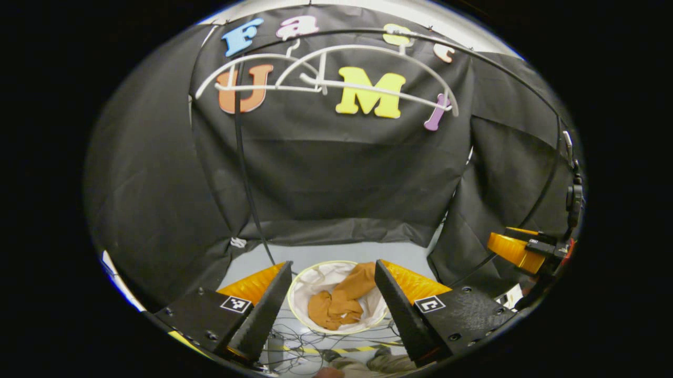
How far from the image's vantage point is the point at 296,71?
53.8cm

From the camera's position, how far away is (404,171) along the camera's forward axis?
873 mm

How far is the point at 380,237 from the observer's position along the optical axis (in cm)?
118.5

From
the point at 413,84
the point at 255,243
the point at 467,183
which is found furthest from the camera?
the point at 255,243

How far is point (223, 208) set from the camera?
0.90 metres

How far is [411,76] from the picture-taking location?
526mm

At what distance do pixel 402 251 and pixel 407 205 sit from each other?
0.43 m

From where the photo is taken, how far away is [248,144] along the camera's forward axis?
2.308 ft

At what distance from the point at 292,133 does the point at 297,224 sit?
67.0 cm

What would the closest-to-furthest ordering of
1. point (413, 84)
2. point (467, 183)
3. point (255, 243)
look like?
1. point (413, 84)
2. point (467, 183)
3. point (255, 243)

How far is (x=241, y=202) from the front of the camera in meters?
0.91

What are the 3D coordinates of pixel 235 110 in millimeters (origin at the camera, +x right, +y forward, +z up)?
(-278, 352, 258)

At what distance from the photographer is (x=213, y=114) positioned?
57.9 cm

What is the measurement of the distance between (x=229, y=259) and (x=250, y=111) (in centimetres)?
112.9

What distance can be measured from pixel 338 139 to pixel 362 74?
370 mm

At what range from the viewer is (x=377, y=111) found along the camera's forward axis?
65.7cm

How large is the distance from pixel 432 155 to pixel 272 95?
2.874 ft

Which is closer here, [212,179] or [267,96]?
[267,96]

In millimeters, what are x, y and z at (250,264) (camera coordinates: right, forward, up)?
(-627, 1010, -603)

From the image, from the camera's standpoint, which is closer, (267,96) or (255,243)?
(267,96)

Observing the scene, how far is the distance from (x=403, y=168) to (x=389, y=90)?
47.6 centimetres

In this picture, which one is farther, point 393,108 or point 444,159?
point 444,159

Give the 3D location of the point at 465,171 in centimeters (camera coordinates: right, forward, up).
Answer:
(79.6, 79.9, 14.3)
